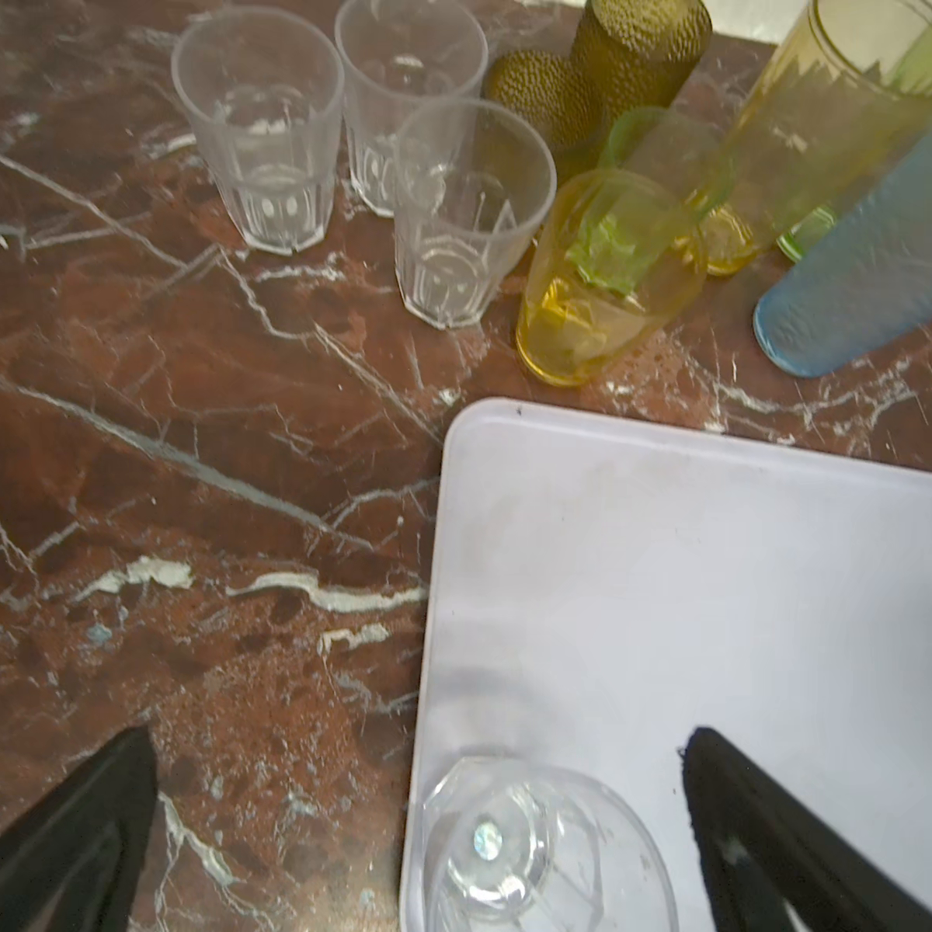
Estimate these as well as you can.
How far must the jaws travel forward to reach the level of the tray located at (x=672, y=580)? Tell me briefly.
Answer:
Around 18.0 cm to go.
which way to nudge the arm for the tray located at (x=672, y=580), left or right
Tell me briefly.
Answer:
right
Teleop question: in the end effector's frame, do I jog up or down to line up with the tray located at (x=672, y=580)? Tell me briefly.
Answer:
The gripper should go down.
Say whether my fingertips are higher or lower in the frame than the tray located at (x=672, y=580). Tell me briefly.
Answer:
The fingertips are lower in the frame.
